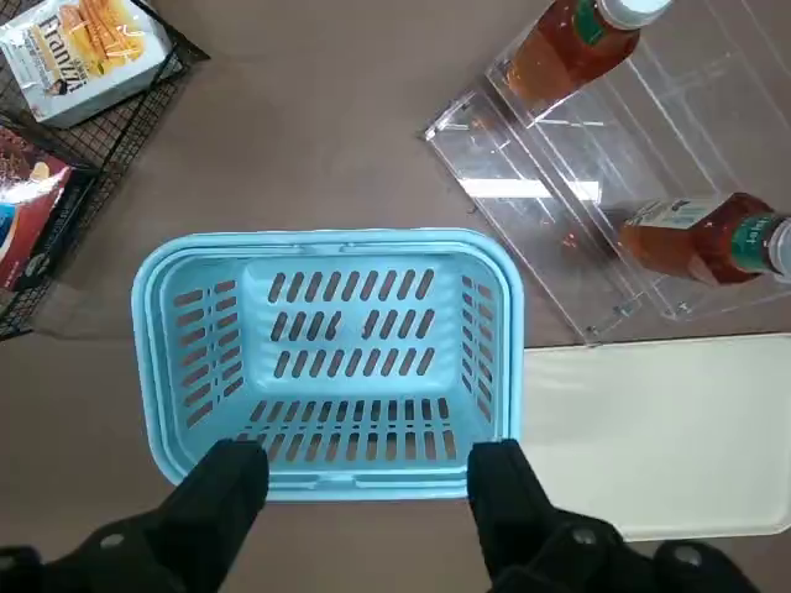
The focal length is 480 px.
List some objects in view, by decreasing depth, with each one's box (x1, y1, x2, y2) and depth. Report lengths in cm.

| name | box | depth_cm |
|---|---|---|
| white plastic tray | [523, 334, 791, 540] | 59.7 |
| light blue plastic basket | [132, 229, 524, 500] | 58.5 |
| black wire basket | [0, 0, 209, 341] | 53.9 |
| clear plastic tray | [425, 0, 791, 342] | 53.0 |
| red box | [0, 127, 95, 290] | 49.2 |
| white snack package | [0, 0, 171, 127] | 48.3 |
| bottle with white cap | [620, 193, 791, 285] | 33.8 |
| bottle with white cap | [505, 0, 672, 116] | 31.4 |

